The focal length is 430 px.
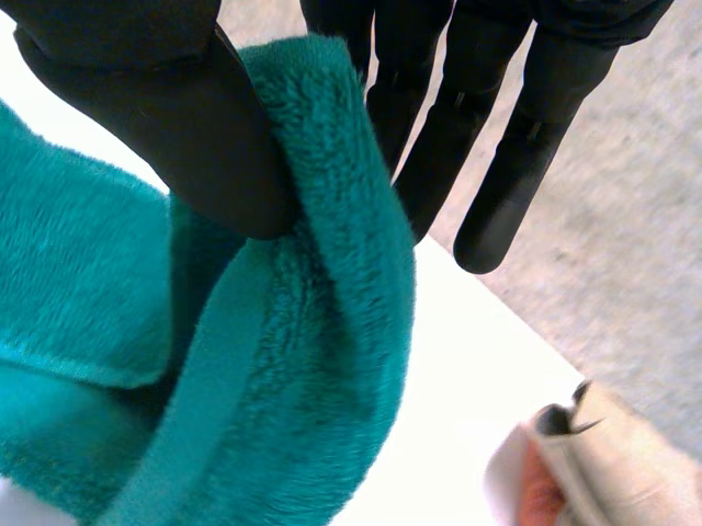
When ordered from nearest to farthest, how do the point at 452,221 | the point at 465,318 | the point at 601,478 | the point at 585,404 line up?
the point at 601,478
the point at 585,404
the point at 465,318
the point at 452,221

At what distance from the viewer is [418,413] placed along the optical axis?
32.7 centimetres

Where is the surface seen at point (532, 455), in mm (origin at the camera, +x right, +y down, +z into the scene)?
(156, 165, 360)

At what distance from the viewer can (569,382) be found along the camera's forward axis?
570mm

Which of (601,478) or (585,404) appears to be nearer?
(601,478)

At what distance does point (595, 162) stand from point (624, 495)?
44.5 centimetres

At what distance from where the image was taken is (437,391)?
36.4 centimetres

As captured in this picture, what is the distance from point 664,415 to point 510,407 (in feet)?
1.09

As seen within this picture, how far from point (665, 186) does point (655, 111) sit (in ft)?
0.30

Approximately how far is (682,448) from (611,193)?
1.219 ft

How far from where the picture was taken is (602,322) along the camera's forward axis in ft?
1.94

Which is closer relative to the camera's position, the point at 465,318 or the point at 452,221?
the point at 465,318

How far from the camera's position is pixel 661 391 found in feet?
1.92

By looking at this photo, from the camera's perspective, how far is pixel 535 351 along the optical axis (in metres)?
0.58

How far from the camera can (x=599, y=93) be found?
52.4 centimetres

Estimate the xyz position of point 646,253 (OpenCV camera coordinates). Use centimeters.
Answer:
(38.4, -0.7, 54.9)

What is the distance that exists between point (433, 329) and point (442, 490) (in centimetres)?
18.0

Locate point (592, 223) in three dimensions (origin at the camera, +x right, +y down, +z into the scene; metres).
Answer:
(0.323, -0.048, 0.565)

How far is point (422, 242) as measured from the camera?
623mm

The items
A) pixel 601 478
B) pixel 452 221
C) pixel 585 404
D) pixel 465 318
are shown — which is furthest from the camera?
pixel 452 221

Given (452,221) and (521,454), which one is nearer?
(521,454)

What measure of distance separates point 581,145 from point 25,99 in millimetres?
586

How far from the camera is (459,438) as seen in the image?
33.4 centimetres
